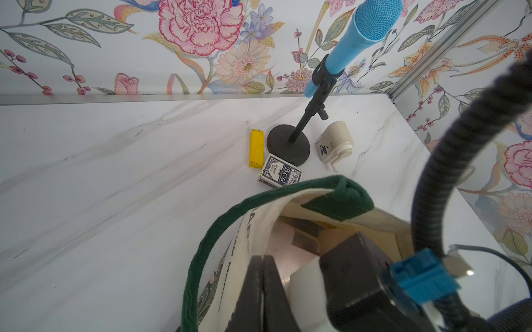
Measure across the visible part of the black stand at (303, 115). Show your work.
Real span ≈ 18.9 cm
Endpoints: (281, 158), (327, 71)
Span in pixels = √((327 - 281)² + (158 - 71)²) = 98 px
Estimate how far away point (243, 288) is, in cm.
7.3
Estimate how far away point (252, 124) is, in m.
0.466
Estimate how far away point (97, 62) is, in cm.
36.1
